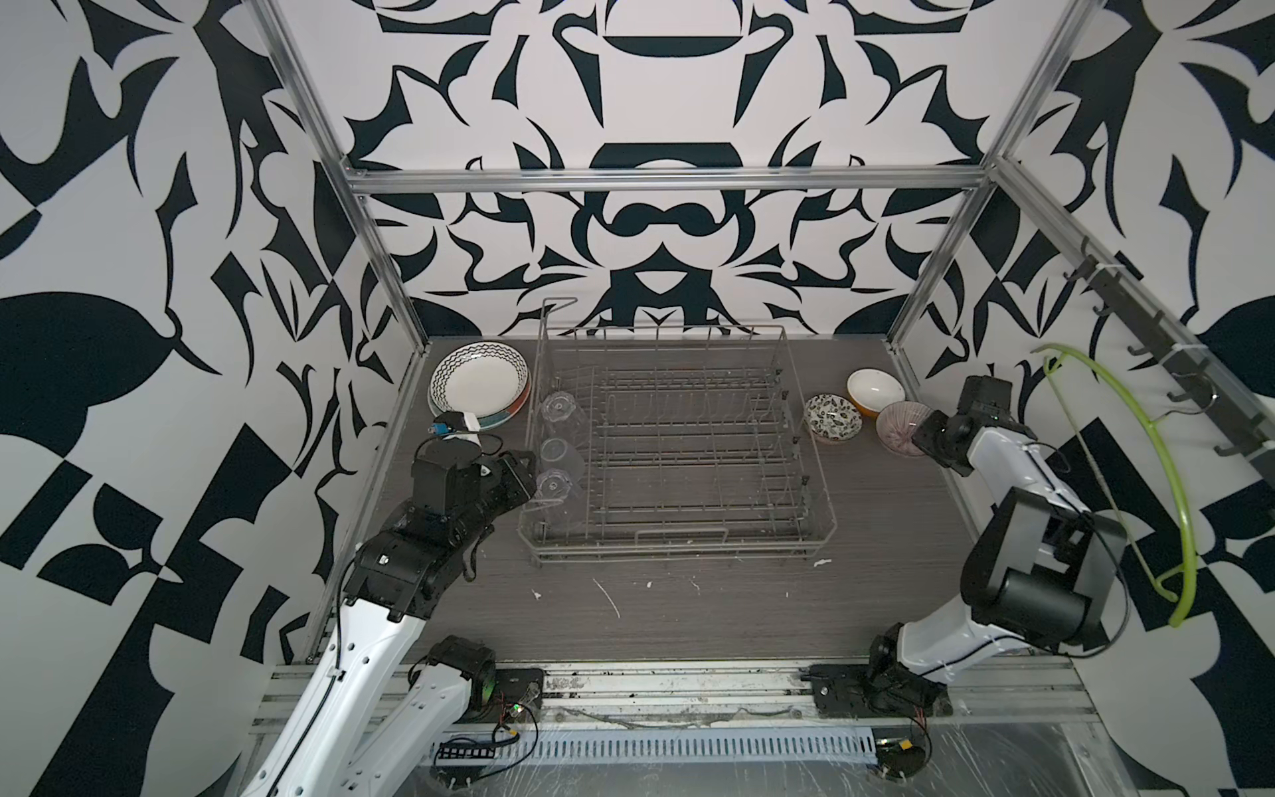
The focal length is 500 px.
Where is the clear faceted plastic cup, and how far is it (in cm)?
(616, 496), 98.7 cm
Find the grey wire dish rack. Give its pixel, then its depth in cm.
(658, 443), 100.0 cm
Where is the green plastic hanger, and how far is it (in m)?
(1048, 363), 0.800 m
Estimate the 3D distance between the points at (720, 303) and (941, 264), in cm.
47.9
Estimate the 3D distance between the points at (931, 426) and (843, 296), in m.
0.45
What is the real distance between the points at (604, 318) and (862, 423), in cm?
62.8
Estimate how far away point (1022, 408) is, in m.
0.88
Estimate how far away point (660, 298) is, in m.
1.18
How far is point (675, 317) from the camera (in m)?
1.23
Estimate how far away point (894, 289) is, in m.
1.17
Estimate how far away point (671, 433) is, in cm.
101.3
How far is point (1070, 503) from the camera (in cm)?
48.2
